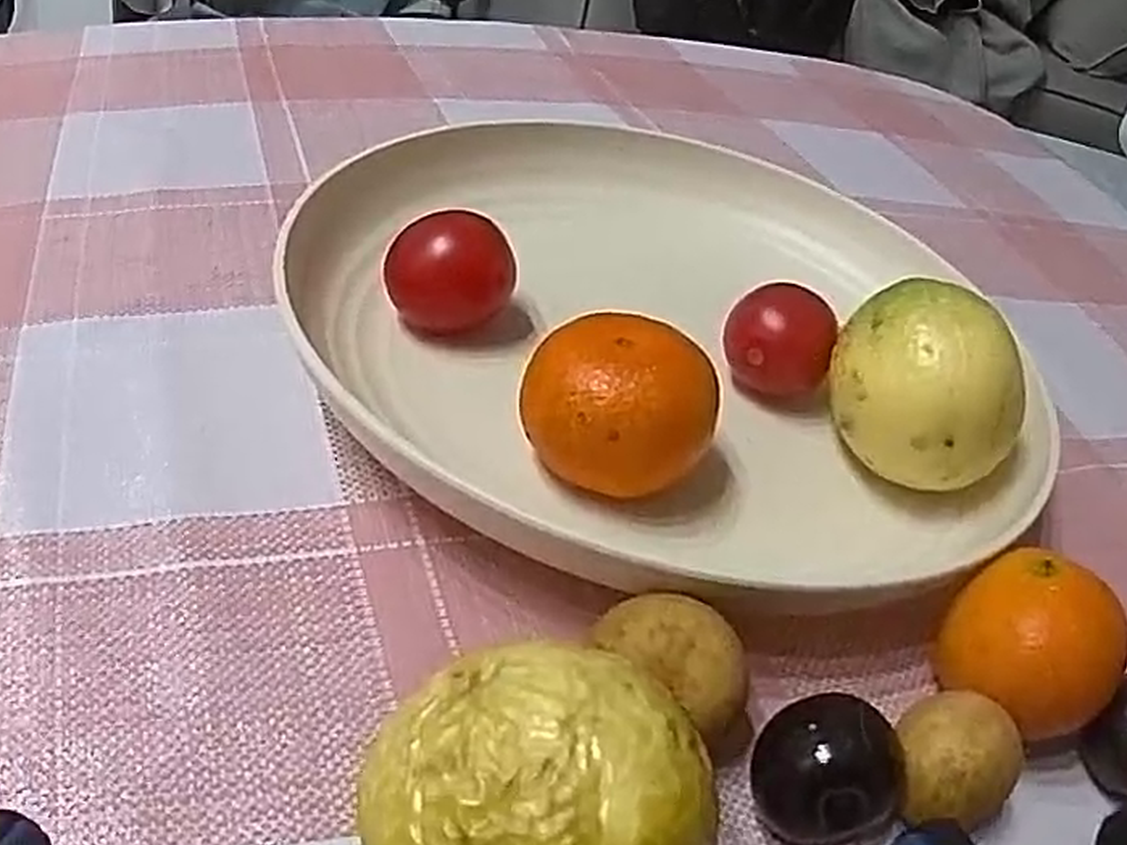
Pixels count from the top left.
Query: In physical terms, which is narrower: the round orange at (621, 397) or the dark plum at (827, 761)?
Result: the dark plum
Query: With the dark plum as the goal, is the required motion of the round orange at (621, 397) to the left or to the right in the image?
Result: right
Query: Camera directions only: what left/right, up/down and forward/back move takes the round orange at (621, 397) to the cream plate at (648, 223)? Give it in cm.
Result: 2.7 centimeters right / 6.9 centimeters up / 10.4 centimeters forward
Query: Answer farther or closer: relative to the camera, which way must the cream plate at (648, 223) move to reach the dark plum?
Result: closer
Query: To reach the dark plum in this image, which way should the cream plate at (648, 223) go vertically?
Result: down
